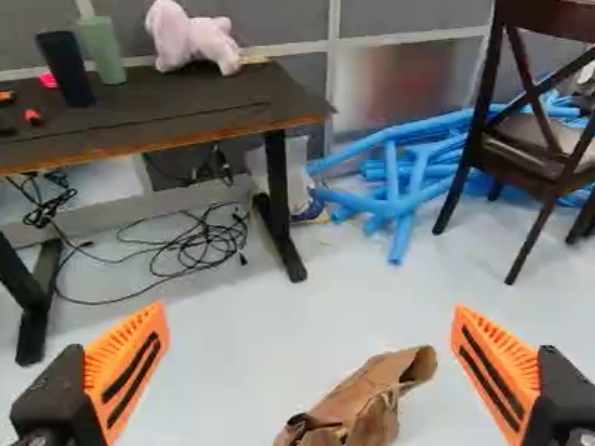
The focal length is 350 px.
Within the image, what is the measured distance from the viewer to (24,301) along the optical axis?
3.751ft

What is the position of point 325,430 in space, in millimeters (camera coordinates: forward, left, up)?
(631, -51, -381)

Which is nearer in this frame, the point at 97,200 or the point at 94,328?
the point at 94,328

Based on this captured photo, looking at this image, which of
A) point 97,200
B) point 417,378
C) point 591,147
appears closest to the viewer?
point 417,378

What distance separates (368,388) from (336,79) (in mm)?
1241

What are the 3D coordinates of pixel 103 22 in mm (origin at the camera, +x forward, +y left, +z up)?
(1005, 530, 546)

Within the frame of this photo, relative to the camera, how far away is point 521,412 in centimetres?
11.7

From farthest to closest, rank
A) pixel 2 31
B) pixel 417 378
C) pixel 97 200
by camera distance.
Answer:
pixel 97 200, pixel 2 31, pixel 417 378

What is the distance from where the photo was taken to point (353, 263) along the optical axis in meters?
1.397

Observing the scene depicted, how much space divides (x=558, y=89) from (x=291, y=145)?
188.9cm

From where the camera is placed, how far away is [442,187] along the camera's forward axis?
1.516 meters

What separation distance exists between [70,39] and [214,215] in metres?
0.878

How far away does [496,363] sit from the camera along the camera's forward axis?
13.4 centimetres

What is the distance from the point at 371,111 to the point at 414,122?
28.3 cm

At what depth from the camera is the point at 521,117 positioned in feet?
4.117

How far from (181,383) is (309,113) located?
838 mm

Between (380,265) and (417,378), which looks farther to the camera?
(380,265)

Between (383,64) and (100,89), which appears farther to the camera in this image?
(383,64)

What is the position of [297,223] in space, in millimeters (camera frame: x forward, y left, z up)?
(1592, 0, -2)

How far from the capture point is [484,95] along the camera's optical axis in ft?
3.897

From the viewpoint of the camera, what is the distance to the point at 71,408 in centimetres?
11.0

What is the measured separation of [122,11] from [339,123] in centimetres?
95.0

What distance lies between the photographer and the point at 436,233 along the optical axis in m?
1.533
